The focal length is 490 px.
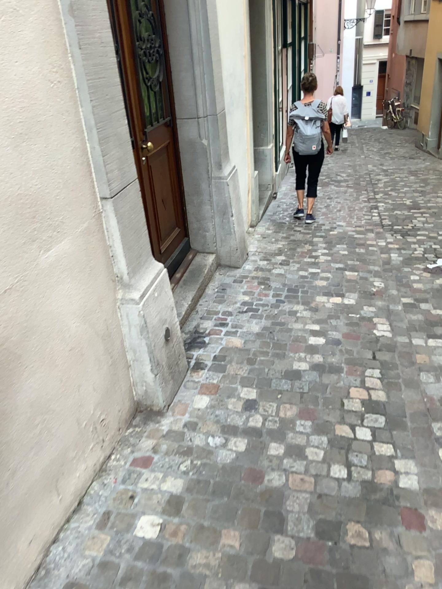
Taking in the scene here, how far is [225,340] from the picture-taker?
3.09m

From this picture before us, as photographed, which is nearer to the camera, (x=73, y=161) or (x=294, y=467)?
(x=73, y=161)

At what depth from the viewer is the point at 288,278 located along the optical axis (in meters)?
4.00

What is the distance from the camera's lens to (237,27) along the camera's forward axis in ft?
14.4

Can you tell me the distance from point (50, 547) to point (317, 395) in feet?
4.63

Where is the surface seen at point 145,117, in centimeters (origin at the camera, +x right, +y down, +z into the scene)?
(-52, -118, 336)

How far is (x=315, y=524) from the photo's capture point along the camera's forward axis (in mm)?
1790

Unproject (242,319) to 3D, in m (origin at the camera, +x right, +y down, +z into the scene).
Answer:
(0.15, 0.22, 3.34)

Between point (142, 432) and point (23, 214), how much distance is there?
1241 mm

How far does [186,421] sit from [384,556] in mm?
1045

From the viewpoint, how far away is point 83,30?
178cm

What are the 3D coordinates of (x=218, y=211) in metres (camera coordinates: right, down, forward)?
(-0.01, -0.63, 4.05)

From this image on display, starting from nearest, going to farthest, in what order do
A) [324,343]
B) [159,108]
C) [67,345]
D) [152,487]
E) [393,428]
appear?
1. [67,345]
2. [152,487]
3. [393,428]
4. [324,343]
5. [159,108]

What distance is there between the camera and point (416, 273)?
13.5 ft

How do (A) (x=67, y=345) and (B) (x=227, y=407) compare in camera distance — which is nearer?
(A) (x=67, y=345)

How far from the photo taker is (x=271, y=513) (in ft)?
6.04

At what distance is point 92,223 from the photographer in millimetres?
1978

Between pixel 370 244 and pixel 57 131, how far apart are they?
378 cm

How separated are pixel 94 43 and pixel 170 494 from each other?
177 centimetres

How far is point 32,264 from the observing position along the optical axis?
5.05 feet

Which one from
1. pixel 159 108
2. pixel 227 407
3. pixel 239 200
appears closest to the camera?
pixel 227 407

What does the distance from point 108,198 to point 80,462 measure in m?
1.07
